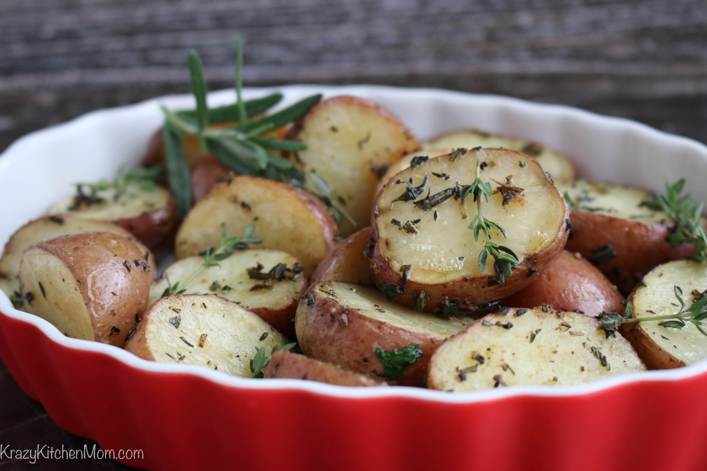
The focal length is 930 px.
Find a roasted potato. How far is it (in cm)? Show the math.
Pixel: (529, 353)
Opposite edges: (430, 361), (629, 347)
Span in the image = √((629 − 430)² + (361 − 347)²) = 199 px
Real span ≈ 5.0 cm
Depth = focal length × real span ÷ span in the image = 930 × 5.0 ÷ 199 = 23.4 cm
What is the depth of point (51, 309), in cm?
26.0
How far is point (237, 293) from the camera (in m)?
0.27
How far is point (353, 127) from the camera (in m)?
0.32
